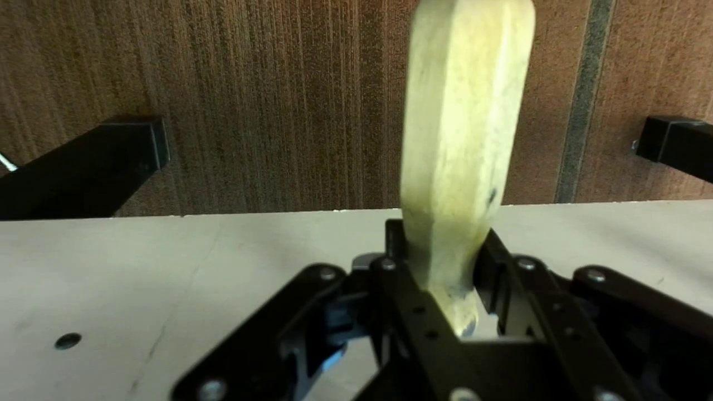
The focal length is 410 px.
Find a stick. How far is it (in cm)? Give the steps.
Position in the image: (465, 140)
Endpoints: (401, 157), (507, 169)
Apparent size = √((507 − 401)² + (169 − 157)²) = 107 px
Physical size ≈ 3.3 cm
Depth = focal length × physical size ÷ apparent size = 410 × 3.3 ÷ 107 = 12.6 cm
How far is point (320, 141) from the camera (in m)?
0.99
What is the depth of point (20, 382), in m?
0.22
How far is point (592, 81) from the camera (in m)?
1.02
